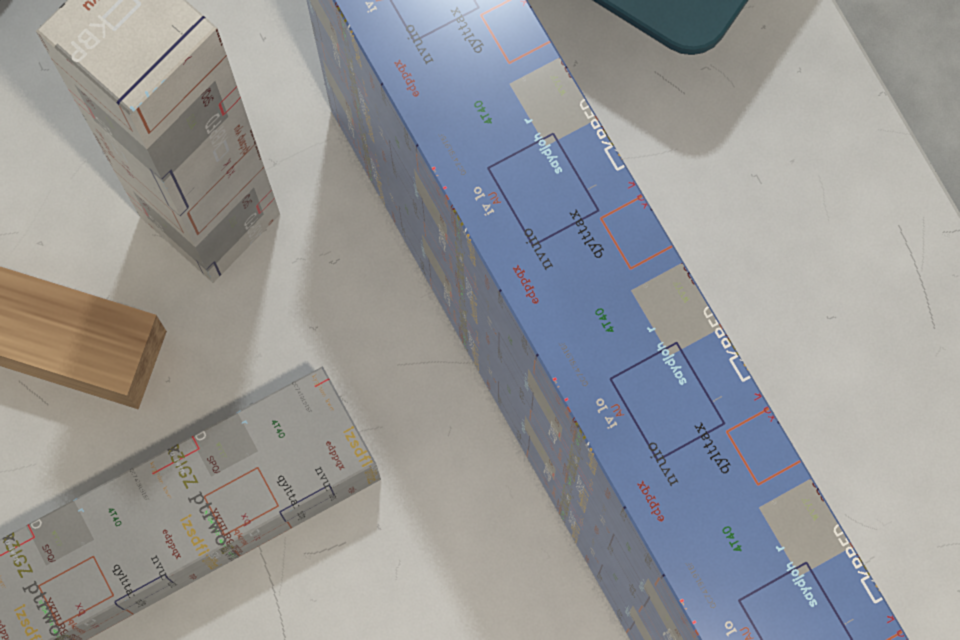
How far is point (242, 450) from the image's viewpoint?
2.731 feet

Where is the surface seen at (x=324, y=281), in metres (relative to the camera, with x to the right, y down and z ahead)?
(-0.064, -0.016, 0.888)

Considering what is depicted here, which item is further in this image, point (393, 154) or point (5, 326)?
point (5, 326)

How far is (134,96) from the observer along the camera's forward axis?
685mm

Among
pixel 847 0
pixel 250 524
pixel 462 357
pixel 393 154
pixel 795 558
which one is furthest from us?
pixel 847 0

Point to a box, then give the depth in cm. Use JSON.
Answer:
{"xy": [167, 121], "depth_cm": 71.5}

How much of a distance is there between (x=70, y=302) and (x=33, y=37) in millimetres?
129

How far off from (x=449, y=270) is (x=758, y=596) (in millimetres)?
190

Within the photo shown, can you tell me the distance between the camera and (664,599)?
2.278 ft

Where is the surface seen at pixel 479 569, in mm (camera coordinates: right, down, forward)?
(0, 99, 859)

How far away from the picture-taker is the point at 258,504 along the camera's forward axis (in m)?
0.827

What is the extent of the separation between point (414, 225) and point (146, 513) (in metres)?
0.151

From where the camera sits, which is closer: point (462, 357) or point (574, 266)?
point (574, 266)

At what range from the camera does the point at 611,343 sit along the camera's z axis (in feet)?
2.258

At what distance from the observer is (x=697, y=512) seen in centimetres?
67.5

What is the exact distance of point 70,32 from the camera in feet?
2.266

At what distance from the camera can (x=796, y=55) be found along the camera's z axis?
2.985ft

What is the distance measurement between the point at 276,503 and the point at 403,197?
0.127 metres
